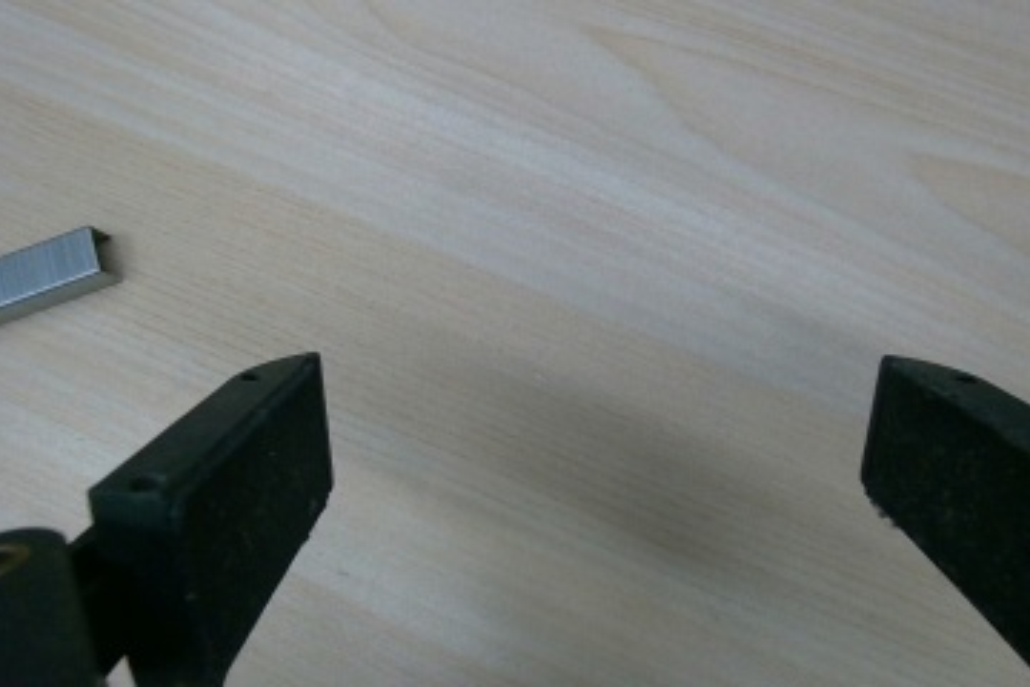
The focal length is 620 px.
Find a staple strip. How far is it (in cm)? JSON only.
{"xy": [32, 273], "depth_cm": 14.5}
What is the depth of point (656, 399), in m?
0.144
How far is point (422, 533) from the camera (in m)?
0.140
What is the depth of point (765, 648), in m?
0.133
